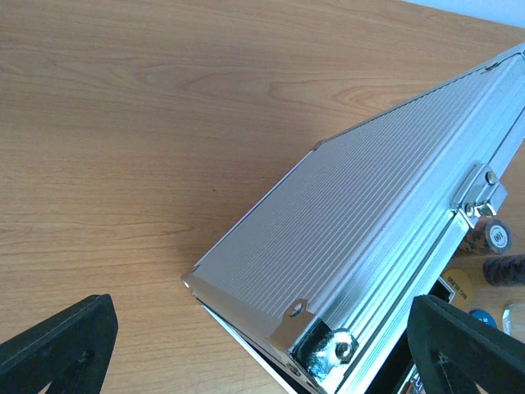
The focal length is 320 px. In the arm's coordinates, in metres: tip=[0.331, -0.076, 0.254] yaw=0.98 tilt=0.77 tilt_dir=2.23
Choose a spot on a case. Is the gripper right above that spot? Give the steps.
Case: pixel (314, 279)
Going straight down, the gripper lands at: (219, 305)
Error right in the image ≈ 0.027 m
Error up in the image ≈ 0.011 m
Image right, in the arm's axes = (cos(yaw), sin(yaw)) = (cos(0.98), sin(0.98)) = (0.557, 0.830)
Image up, in the arm's axes = (-sin(yaw), cos(yaw)) = (-0.830, 0.557)
Move = error right × image right + error up × image up = 0.027 × (0.557, 0.830) + 0.011 × (-0.830, 0.557) = (0.006, 0.029) m
Target = tip + move = (0.331, -0.076) + (0.006, 0.029) = (0.337, -0.047) m
Length of the move = √(0.006² + 0.029²) = 0.030 m
Lined up (within 0.02 m)? 0.030 ≥ 0.02, so no
